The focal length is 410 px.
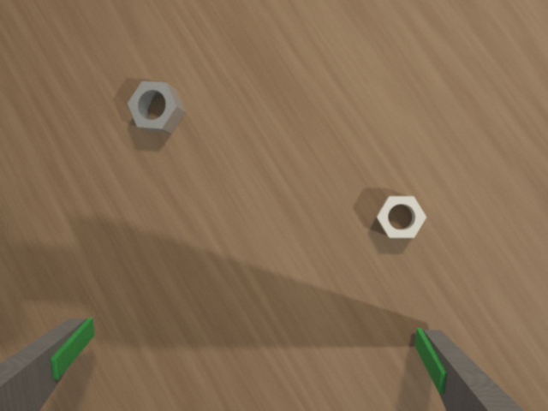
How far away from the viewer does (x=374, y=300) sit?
138mm

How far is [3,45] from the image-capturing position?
0.542 feet

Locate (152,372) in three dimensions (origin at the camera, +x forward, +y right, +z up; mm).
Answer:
(151, -44, -61)

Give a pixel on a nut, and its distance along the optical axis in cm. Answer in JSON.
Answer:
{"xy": [413, 223], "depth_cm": 12.9}

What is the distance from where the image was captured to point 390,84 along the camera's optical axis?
0.138 m

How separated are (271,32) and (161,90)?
0.142 ft

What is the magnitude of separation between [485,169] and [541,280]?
0.038 meters

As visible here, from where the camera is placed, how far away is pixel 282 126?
14.4 centimetres

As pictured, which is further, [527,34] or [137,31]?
[137,31]

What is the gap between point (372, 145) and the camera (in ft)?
0.455

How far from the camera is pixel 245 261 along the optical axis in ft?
0.478

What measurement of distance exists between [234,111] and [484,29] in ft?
0.282

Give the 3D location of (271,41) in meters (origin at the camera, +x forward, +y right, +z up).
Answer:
(0.146, -0.001, 0.058)

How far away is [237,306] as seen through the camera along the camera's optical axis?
14.6 centimetres

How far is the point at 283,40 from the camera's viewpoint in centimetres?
14.5

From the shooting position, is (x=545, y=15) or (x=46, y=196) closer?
(x=545, y=15)

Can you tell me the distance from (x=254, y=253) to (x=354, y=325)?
0.137 feet

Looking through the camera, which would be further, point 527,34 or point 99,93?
point 99,93
